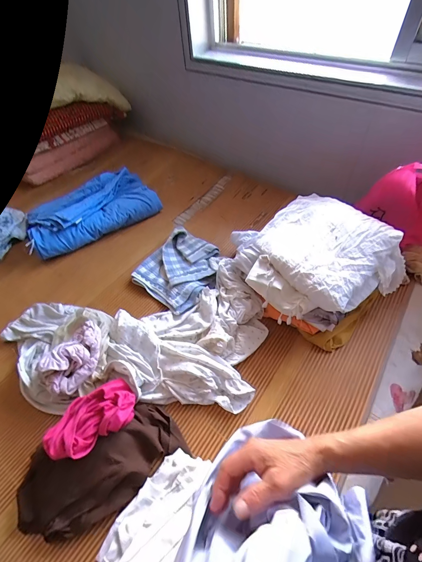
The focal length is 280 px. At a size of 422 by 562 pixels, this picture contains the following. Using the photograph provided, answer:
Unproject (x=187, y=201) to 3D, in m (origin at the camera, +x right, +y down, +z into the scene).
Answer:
(-0.098, -0.337, 1.187)

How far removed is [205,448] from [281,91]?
1.156 metres

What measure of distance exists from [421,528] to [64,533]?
55.8cm

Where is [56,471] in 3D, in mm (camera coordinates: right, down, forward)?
(-302, 373, 547)

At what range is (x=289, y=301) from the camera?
26.66 inches

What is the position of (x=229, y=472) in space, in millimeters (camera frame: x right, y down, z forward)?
(21, 218, 318)

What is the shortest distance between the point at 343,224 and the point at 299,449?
0.574 m

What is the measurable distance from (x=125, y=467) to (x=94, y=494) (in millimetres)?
66

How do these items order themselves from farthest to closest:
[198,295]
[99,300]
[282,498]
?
[99,300] → [198,295] → [282,498]

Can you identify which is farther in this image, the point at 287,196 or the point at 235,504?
the point at 287,196

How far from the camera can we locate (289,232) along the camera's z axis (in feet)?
2.491

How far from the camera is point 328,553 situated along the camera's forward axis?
0.253 m

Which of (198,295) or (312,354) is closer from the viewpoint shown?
(312,354)

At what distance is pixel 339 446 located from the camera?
31.1 centimetres

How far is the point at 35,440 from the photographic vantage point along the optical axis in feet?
2.112

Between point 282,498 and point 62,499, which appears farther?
point 62,499

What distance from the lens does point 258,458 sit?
315 millimetres

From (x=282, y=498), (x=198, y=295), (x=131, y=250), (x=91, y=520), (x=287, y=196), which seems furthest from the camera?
(x=287, y=196)

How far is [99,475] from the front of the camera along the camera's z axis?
53.5cm

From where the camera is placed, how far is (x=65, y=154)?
137.8cm

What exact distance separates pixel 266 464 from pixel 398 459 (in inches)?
5.43

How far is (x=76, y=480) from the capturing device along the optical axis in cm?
53.6

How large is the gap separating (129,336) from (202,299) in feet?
0.702
